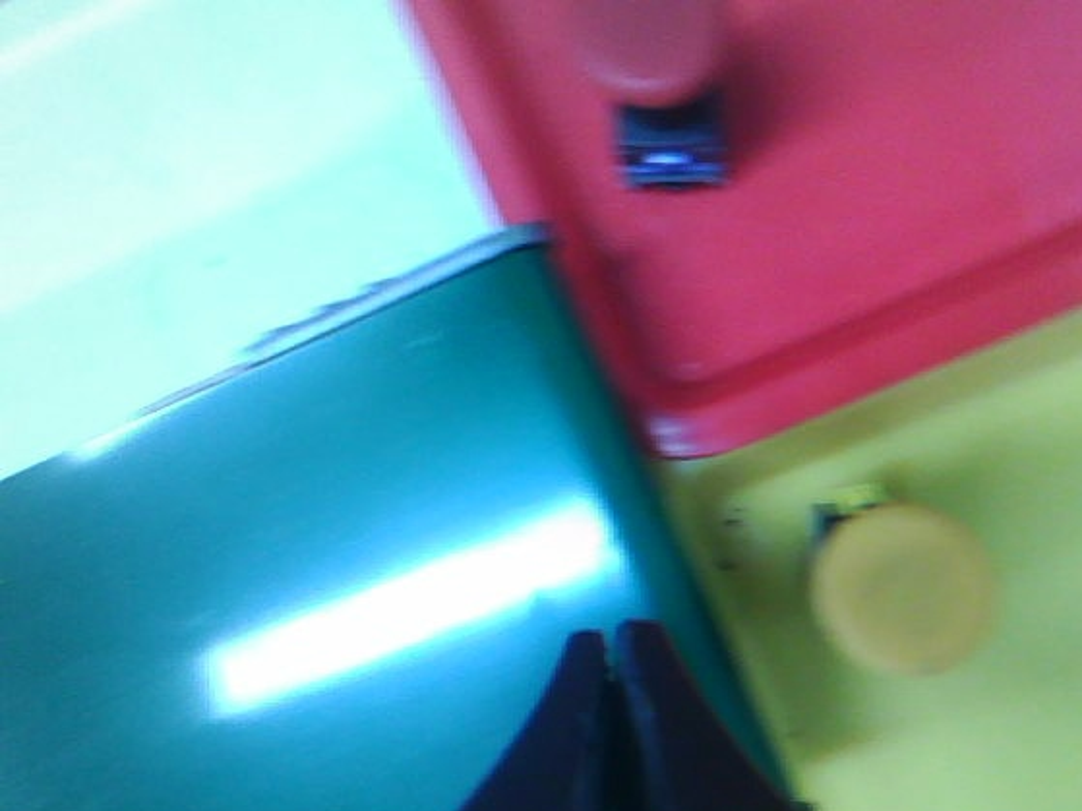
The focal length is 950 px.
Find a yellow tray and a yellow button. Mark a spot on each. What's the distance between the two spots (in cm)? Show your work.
Yellow tray: at (1048, 784), depth: about 27.6 cm
Yellow button: at (901, 581), depth: about 20.9 cm
Offset across the image: about 9.2 cm
Depth offset = 27.6 - 20.9 = 6.7 cm
Distance = sqrt(offset across the image^2 + depth offset^2) = sqrt(9.2^2 + 6.7^2) = 11.4 cm
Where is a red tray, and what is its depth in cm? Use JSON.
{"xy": [961, 169], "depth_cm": 28.4}
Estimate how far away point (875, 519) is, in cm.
21.0
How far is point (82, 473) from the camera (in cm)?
23.8
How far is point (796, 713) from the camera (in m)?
0.286
